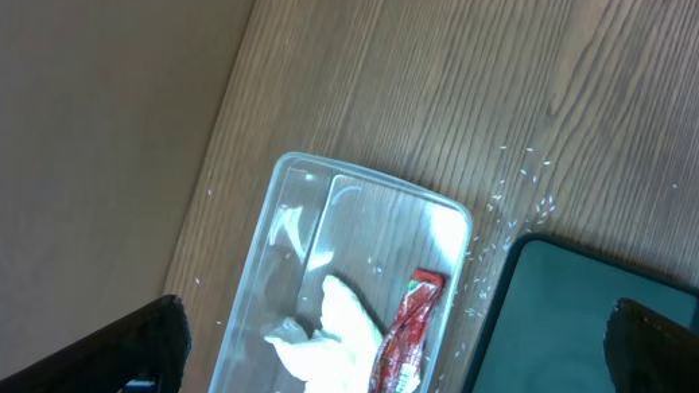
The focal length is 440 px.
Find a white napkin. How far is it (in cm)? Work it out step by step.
Location: (327, 360)
Edges: (294, 375), (371, 321)
Span in pixels = √((371 - 294)² + (375 - 321)²) = 94 px
Real span ≈ 8.9 cm
Depth = focal length × real span / span in pixels = 440 × 8.9 / 94 = 41.7 cm
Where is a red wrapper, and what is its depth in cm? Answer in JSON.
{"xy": [393, 380], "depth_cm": 40.6}
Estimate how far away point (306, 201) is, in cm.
46.2
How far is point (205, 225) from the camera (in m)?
0.536
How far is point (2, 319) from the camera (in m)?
0.377
